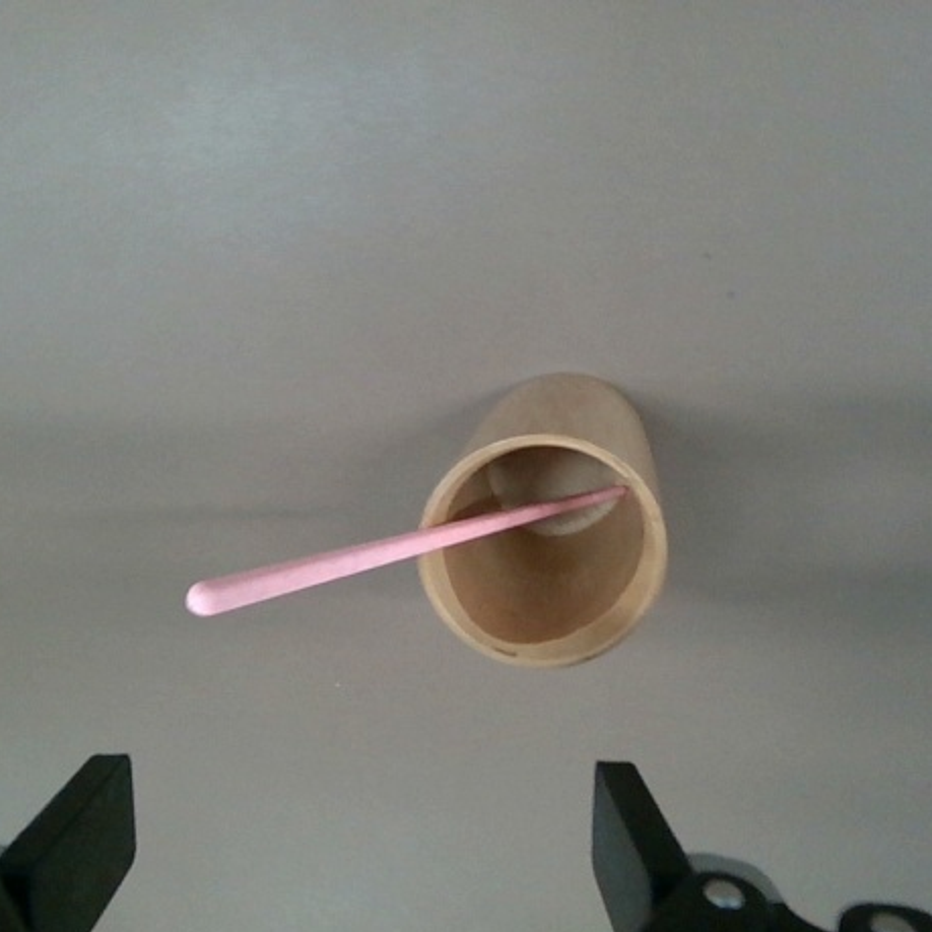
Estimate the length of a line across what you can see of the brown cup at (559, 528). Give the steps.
Real size ≈ 7.7 cm
Opposite edges: (461, 459), (655, 596)
Size in the image = √((655 − 461)² + (596 − 459)²) = 237 px
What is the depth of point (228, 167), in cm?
36.4
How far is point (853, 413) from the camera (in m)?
0.338
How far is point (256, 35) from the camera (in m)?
0.343
